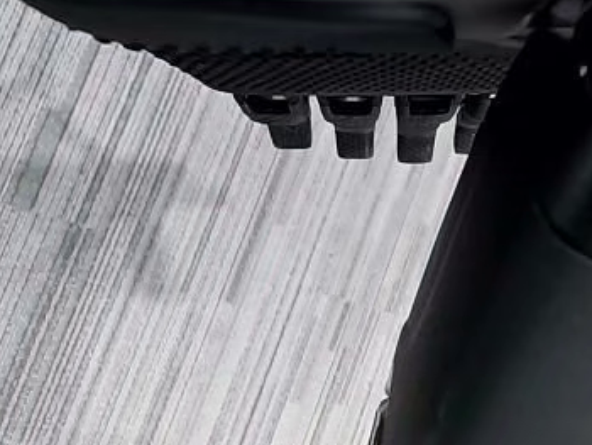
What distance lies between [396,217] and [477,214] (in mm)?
844

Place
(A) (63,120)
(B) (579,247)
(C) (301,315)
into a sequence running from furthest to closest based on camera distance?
1. (C) (301,315)
2. (A) (63,120)
3. (B) (579,247)

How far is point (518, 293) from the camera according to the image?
0.215 feet

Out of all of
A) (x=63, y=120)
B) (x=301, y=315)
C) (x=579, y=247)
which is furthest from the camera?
(x=301, y=315)

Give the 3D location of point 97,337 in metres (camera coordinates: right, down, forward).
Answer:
(-0.228, 0.134, 0.668)

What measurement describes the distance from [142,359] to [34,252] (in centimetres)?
18.6

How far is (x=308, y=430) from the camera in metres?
0.886

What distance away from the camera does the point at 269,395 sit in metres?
0.823

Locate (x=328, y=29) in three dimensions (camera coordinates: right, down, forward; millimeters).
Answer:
(4, -24, 63)

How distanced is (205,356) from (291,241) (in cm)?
19.6

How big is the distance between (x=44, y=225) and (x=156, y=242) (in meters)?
0.119

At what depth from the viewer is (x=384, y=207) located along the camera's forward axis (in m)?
0.877

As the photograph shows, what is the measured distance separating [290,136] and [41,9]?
0.103 m

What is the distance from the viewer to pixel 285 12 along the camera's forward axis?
0.199 feet

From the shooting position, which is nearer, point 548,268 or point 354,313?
point 548,268

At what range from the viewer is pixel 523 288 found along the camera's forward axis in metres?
0.065

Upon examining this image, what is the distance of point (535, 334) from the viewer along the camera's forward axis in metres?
0.066

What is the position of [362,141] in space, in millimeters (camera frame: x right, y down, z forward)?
(23, -27, 171)

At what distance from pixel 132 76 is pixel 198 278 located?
26.5cm

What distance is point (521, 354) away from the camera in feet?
0.223

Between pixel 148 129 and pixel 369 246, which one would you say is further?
pixel 369 246

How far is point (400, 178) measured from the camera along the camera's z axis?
88.5cm
